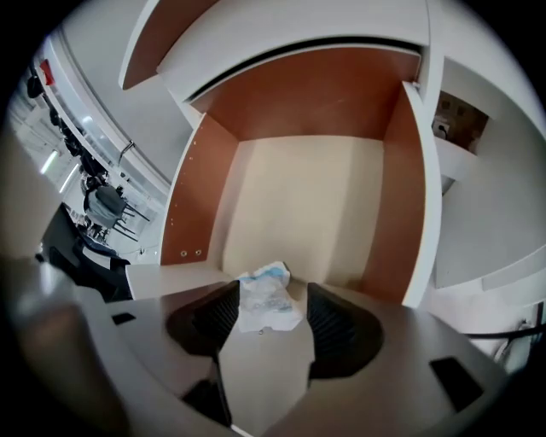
Prompt: Which one is closer up, the spot at pixel [255, 225] or the spot at pixel [385, 226]?
Response: The spot at pixel [385, 226]

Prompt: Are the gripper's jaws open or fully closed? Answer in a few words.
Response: Partly open

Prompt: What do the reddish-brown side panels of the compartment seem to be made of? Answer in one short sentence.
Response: They seem to be made of wood or laminated board.

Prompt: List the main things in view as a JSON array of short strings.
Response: ["gripper", "crumpled white and blue item", "cabinet compartment", "chairs", "ceiling lights or their reflections", "black cable"]

Prompt: At what distance from the camera does the spot at pixel [219, 334] appear?
Response: 0.061m

Prompt: Depth to the spot at [299, 196], please.
Response: 0.181m

